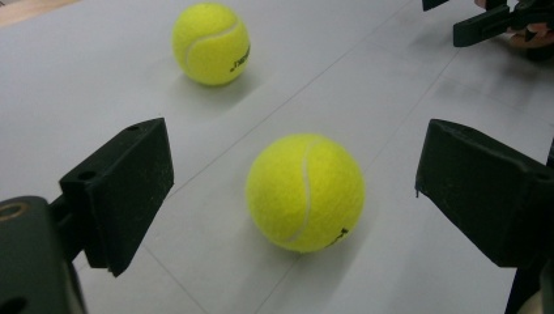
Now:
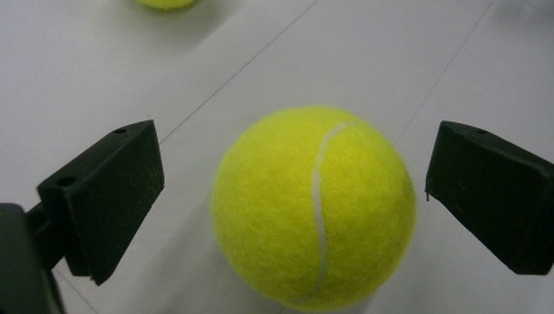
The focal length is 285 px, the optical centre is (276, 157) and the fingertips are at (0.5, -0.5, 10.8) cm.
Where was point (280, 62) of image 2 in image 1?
[287, 118]
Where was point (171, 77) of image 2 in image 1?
[213, 127]
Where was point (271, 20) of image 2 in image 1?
[281, 92]
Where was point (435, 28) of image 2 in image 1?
[395, 97]
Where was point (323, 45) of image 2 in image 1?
[317, 107]
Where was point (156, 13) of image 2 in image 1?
[205, 88]
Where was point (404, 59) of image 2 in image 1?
[373, 116]
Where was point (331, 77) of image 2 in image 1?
[322, 127]
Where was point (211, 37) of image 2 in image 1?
[240, 103]
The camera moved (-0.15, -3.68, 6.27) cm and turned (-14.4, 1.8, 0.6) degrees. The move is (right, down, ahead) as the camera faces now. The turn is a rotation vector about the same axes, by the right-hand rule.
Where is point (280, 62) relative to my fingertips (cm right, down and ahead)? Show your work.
In image 1: (287, 118)
Lens distortion: small
With the camera's turn undone = (287, 118) rotated by (14.4, -1.8, -0.6) degrees = (278, 41)
Shift in y = 41 − 62 = -21 px
Pixels from centre = 41 − 157 = -116 px
Depth = (focal length × move down − pixels from centre × move ahead) / shift = (285 × (-3.68) − (-116) × 6.27) / (-21) = (-1048.8 − (-727.32)) / (-21) = -321.48 / (-21) = 15.3 cm
Right of the camera = (x − centre x) × depth / focal length = (280 − 276) × 15.3 / 285 = 0.2 cm
Down from the camera = (y − centre y) × depth / focal length = (62 − 157) × 15.3 / 285 = -5.1 cm
Offset = (right, down, depth) − fingertips = (0.2, -5.1, 15.3) − (0.5, -0.5, 10.8) = (-0.3, -4.6, 4.5) cm
Between the fingers? no
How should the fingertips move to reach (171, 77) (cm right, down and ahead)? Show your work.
In image 1: (213, 127)
Lens distortion: small
With the camera's turn undone = (213, 127) rotated by (14.4, -1.8, -0.6) degrees = (199, 51)
Shift in x = 199 − 171 = 28 px
Pixels from centre = 199 − 276 = -77 px
Depth = (focal length × move right − pixels from centre × move ahead) / shift = (285 × (-0.15) − (-77) × 6.27) / 28 = (-42.75 − (-482.79)) / 28 = 440.04 / 28 = 15.7 cm
Right of the camera = (x − centre x) × depth / focal length = (171 − 276) × 15.7 / 285 = -5.8 cm
Down from the camera = (y − centre y) × depth / focal length = (77 − 157) × 15.7 / 285 = -4.4 cm
Offset = (right, down, depth) − fingertips = (-5.8, -4.4, 15.7) − (0.5, -0.5, 10.8) = (-6.3, -3.9, 4.9) cm
Between the fingers? no
